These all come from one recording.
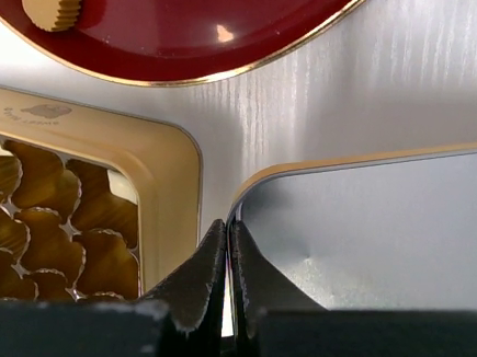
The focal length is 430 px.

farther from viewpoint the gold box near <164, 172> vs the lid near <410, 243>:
The gold box
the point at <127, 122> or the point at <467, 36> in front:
The point at <467, 36>
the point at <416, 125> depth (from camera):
188 millimetres
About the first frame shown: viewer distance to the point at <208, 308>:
76 millimetres
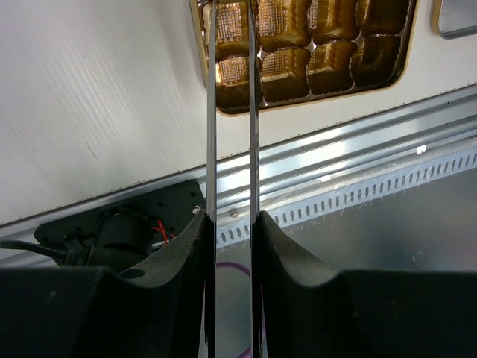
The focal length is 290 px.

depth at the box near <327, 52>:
284 millimetres
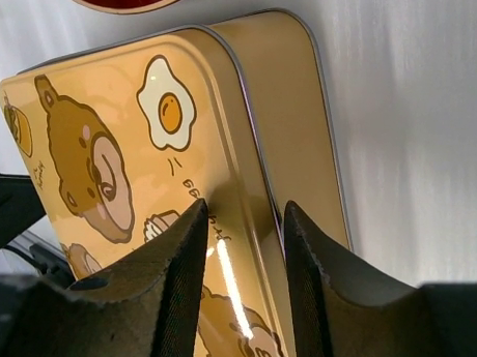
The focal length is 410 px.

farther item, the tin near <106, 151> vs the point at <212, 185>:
The tin near <106, 151>
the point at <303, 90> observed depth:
158 millimetres
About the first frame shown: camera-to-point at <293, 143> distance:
215 millimetres
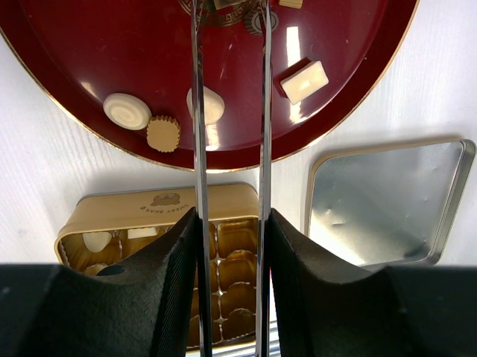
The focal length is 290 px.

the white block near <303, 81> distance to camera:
241 millimetres
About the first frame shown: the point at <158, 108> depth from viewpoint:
240 millimetres
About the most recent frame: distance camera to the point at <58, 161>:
260 millimetres
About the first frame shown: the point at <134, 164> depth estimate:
197 millimetres
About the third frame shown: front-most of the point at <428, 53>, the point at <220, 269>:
The point at <428, 53>
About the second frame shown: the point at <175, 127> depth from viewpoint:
310 millimetres
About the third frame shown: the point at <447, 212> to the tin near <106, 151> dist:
145 millimetres
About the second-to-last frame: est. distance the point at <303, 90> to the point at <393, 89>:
34 millimetres
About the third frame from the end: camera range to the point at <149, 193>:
345 millimetres
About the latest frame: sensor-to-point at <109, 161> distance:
267 millimetres
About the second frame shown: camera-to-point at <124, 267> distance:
246 millimetres
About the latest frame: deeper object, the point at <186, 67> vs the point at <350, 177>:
The point at <350, 177>
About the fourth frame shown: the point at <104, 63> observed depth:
228 millimetres
